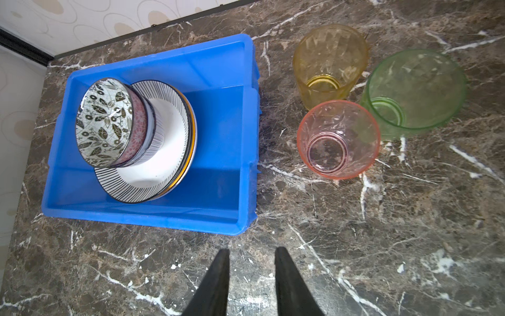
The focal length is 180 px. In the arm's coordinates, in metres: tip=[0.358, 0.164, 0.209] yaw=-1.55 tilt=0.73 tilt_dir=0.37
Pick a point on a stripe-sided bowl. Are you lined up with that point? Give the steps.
Stripe-sided bowl: at (157, 122)
Spot straight below the gripper: (287, 216)
Error right in the image ≈ -0.180 m
Error up in the image ≈ 0.134 m
Image right, in the arm's axes = (cos(yaw), sin(yaw)) = (cos(-1.55), sin(-1.55)) = (0.021, -1.000)
Image up, in the arm's axes = (-sin(yaw), cos(yaw)) = (1.000, 0.021)
Move = error right · image right + error up · image up = -0.180 · (0.021, -1.000) + 0.134 · (1.000, 0.021) = (0.130, 0.183) m
Target = tip + move = (0.358, 0.164) + (0.130, 0.183) = (0.488, 0.347) m
Distance to move = √(0.130² + 0.183²) = 0.224 m
Lined up (within 0.02 m)? 0.224 ≥ 0.02, so no
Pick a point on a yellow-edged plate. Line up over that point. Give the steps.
Yellow-edged plate: at (194, 128)
Spot straight below the gripper: (287, 216)
Error right in the image ≈ -0.139 m
Error up in the image ≈ 0.133 m
Image right, in the arm's axes = (cos(yaw), sin(yaw)) = (cos(-1.55), sin(-1.55)) = (0.021, -1.000)
Image up, in the arm's axes = (-sin(yaw), cos(yaw)) = (1.000, 0.021)
Move = error right · image right + error up · image up = -0.139 · (0.021, -1.000) + 0.133 · (1.000, 0.021) = (0.130, 0.142) m
Target = tip + move = (0.358, 0.164) + (0.130, 0.142) = (0.488, 0.306) m
Distance to move = √(0.130² + 0.142²) = 0.193 m
Lined up before the move (within 0.02 m)? 0.193 ≥ 0.02, so no
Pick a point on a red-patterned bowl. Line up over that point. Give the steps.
Red-patterned bowl: at (138, 128)
Spot straight below the gripper: (287, 216)
Error right in the image ≈ -0.178 m
Error up in the image ≈ 0.113 m
Image right, in the arm's axes = (cos(yaw), sin(yaw)) = (cos(-1.55), sin(-1.55)) = (0.021, -1.000)
Image up, in the arm's axes = (-sin(yaw), cos(yaw)) = (1.000, 0.021)
Move = error right · image right + error up · image up = -0.178 · (0.021, -1.000) + 0.113 · (1.000, 0.021) = (0.109, 0.180) m
Target = tip + move = (0.358, 0.164) + (0.109, 0.180) = (0.467, 0.344) m
Distance to move = √(0.109² + 0.180²) = 0.210 m
Lined up before the move (within 0.02 m)? 0.210 ≥ 0.02, so no
